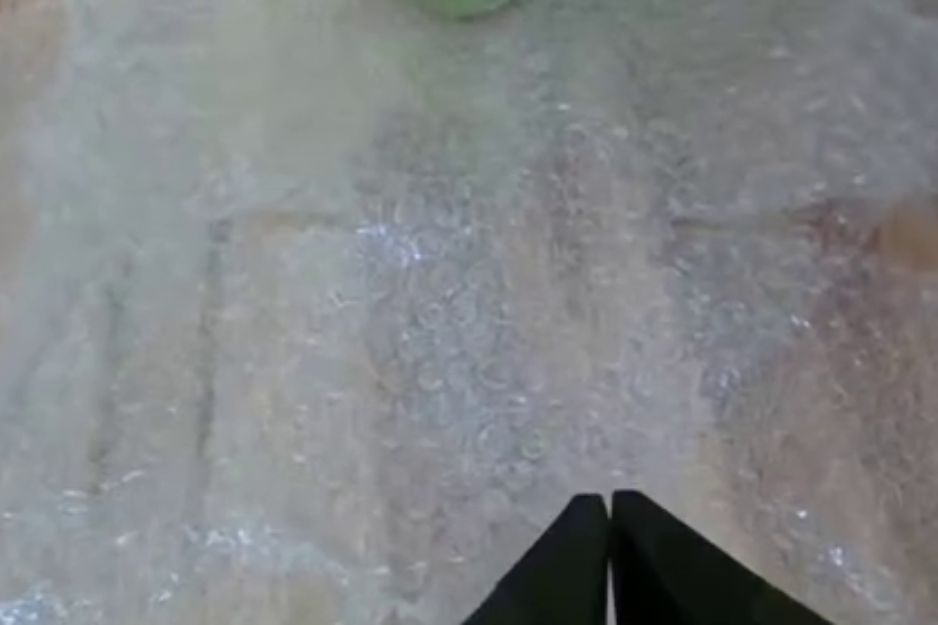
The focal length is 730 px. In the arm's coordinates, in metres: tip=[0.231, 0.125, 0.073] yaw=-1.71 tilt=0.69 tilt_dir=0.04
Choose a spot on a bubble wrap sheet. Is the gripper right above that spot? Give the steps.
Bubble wrap sheet: pixel (441, 275)
Spot straight below the gripper: (636, 575)
Gap right in the image: about -0.057 m
Gap up in the image: about 0.091 m
Image right, in the arm's axes = (cos(yaw), sin(yaw)) = (cos(-1.71), sin(-1.71)) = (-0.139, -0.990)
Image up, in the arm's axes = (-sin(yaw), cos(yaw)) = (0.990, -0.139)
Move = gap right * image right + gap up * image up = -0.057 * (-0.139, -0.990) + 0.091 * (0.990, -0.139) = (0.098, 0.044) m
New position = tip + move = (0.231, 0.125) + (0.098, 0.044) = (0.329, 0.169) m
Distance to move = sqrt(0.098^2 + 0.044^2) = 0.107 m
Lined up (within 0.02 m)? 0.107 >= 0.02, so no
